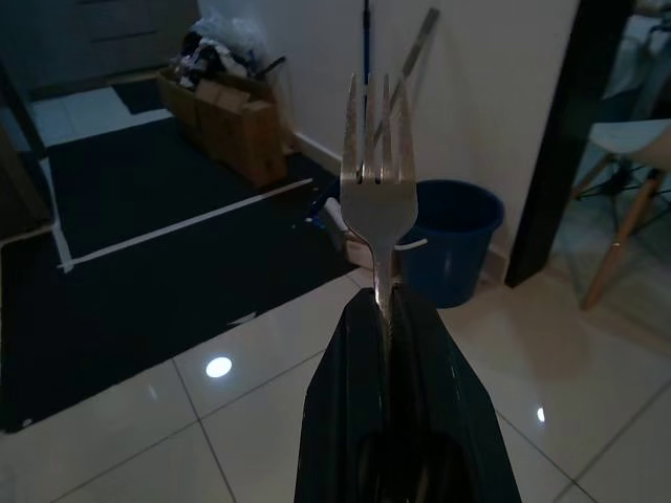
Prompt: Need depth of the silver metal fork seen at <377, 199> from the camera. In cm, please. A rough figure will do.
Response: 13

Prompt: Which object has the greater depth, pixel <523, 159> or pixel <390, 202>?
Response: pixel <523, 159>

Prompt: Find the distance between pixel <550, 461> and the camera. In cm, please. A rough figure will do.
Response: 83

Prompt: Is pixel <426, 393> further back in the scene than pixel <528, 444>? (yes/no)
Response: no

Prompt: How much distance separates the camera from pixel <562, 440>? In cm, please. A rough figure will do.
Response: 86

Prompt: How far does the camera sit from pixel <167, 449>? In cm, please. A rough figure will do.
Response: 88

